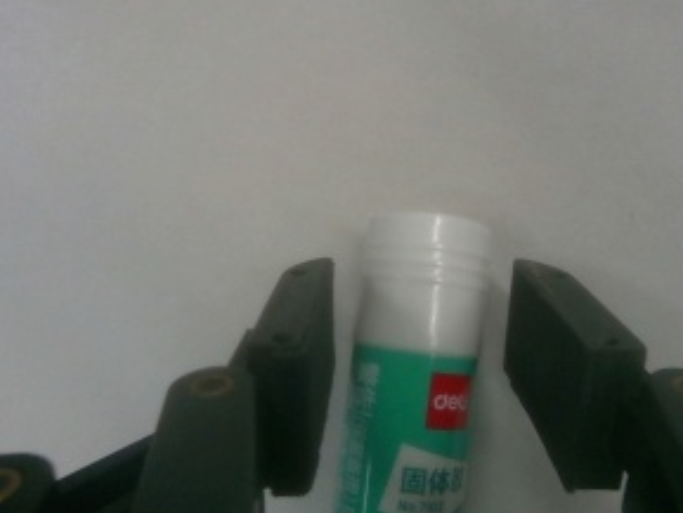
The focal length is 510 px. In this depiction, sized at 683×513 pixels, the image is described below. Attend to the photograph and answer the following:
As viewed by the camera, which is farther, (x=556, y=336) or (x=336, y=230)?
(x=336, y=230)

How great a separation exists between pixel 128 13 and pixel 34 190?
0.053m

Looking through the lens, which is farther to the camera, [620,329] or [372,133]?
[372,133]

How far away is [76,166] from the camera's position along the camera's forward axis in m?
0.136

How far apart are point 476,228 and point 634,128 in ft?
0.174

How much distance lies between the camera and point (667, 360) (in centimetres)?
10.7

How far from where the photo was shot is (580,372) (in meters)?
0.067

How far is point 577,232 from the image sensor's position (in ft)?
0.373

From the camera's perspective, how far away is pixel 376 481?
90 millimetres

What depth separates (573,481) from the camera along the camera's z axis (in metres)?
0.068

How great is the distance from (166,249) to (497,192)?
0.266ft

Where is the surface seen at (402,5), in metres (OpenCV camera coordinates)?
(0.015, -0.063, 0.128)

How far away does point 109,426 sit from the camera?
0.125m

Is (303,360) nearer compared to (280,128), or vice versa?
(303,360)

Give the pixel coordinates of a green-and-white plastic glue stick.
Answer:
(419, 414)

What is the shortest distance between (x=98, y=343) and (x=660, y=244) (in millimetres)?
134

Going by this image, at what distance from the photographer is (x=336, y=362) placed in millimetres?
103

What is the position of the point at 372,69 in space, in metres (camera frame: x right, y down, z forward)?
(0.008, -0.046, 0.127)
